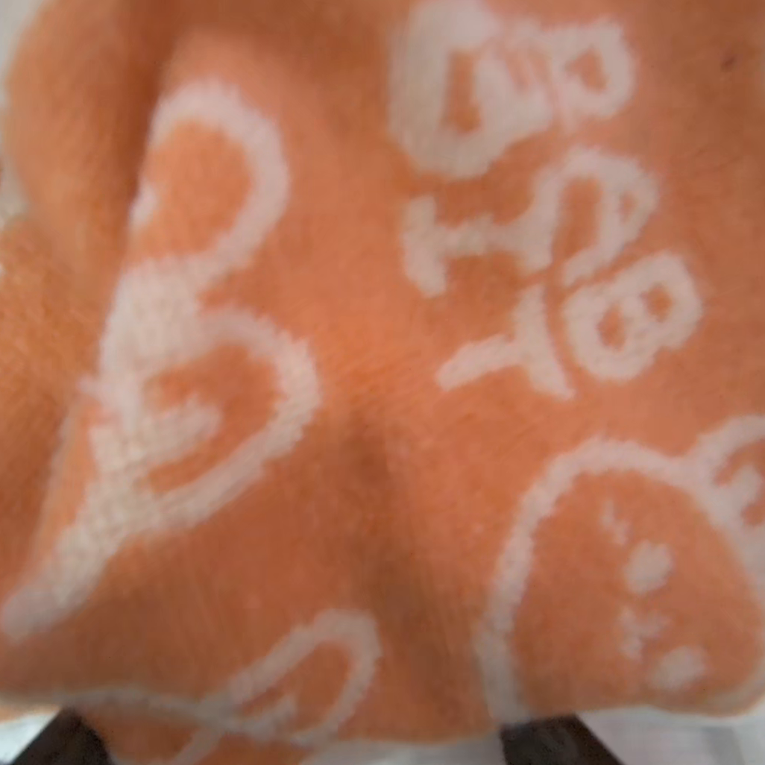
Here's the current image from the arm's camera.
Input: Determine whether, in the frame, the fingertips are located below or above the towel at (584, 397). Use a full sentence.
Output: The fingertips appear below the towel at (584, 397) in the frame.
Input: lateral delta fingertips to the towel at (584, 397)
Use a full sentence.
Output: The off-center distance of the towel from the gripper centerline is 1.6 in to the right.
